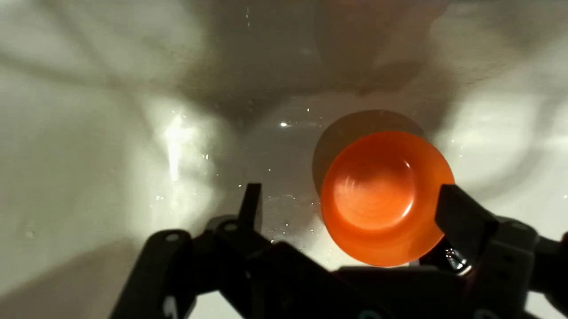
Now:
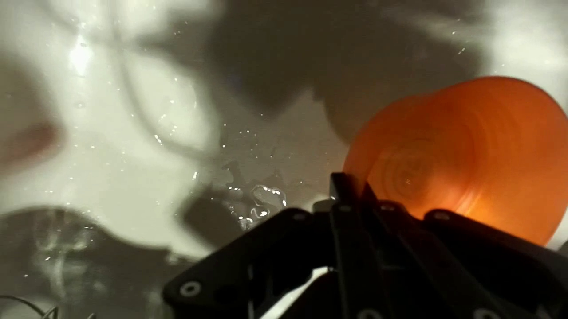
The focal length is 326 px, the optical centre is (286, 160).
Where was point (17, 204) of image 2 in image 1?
out of view
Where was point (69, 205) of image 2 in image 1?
out of view
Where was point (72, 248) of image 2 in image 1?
out of view
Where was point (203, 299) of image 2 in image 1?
on the gripper
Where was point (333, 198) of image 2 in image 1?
on the gripper
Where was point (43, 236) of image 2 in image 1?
out of view
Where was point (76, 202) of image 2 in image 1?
out of view
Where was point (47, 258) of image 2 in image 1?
out of view
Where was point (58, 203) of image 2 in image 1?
out of view
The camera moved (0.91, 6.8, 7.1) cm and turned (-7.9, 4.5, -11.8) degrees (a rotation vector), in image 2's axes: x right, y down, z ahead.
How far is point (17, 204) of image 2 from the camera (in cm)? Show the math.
Same point in image 1: out of view, so can't triangulate
Depth ~ 26.4 cm
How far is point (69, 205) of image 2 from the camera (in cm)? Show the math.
Same point in image 1: out of view, so can't triangulate
Depth ~ 27.0 cm
